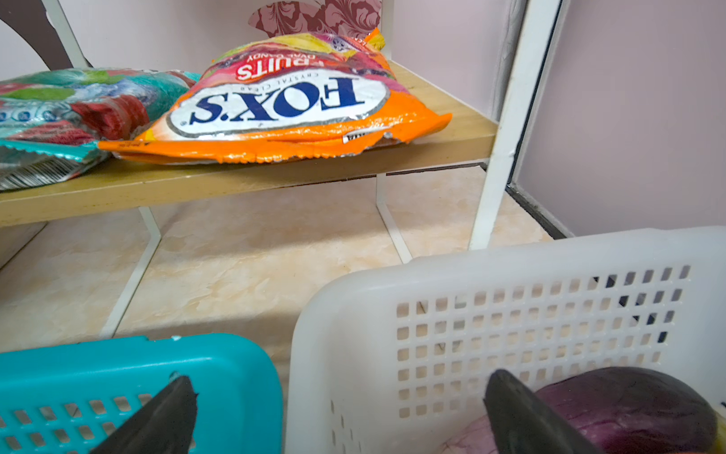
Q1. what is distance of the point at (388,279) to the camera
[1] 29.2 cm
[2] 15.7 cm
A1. 2

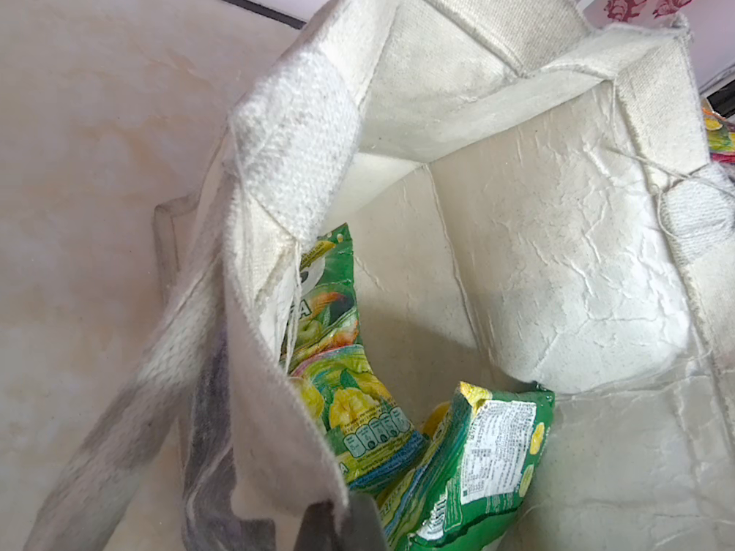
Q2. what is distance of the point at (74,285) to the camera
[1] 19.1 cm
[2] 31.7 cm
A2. 2

